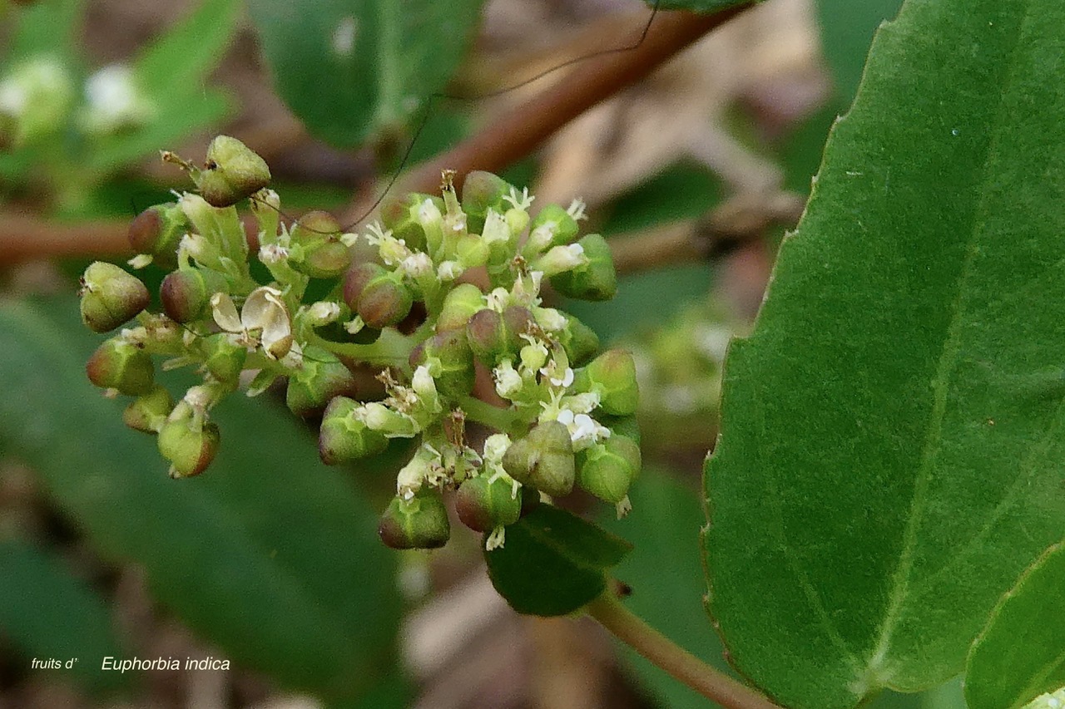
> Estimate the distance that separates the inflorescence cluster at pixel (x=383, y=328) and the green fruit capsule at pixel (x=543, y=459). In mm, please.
7 millimeters
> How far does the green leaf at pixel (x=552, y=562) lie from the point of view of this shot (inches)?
1.7 inches
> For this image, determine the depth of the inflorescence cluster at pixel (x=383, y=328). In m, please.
0.043 meters
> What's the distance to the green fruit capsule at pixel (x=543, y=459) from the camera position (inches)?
1.5 inches
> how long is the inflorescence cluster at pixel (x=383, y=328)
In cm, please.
1.5 centimeters
